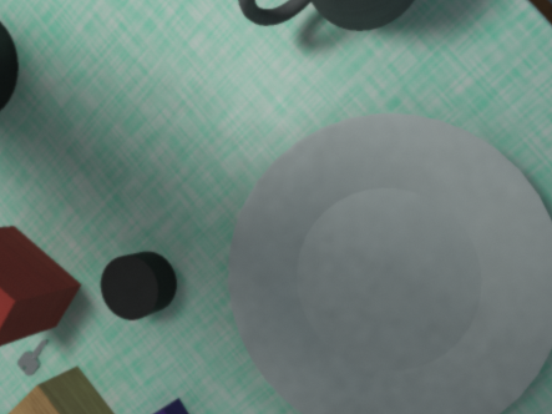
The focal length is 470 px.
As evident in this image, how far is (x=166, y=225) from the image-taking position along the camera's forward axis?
0.383 meters

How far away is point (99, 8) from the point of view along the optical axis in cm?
39.7

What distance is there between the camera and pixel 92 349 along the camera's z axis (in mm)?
413

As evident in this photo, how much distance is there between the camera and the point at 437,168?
11.72 inches

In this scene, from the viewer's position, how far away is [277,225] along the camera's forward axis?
33.8 cm

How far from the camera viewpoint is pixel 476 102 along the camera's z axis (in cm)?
29.8

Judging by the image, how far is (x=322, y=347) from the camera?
33.5 centimetres

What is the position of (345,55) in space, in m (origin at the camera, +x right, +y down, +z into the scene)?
(0.051, -0.104, 0.328)

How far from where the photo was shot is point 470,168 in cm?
28.8

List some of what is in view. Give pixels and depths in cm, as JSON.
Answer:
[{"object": "plate", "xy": [396, 279], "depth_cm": 31.6}, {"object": "cap", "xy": [138, 284], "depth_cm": 36.3}]
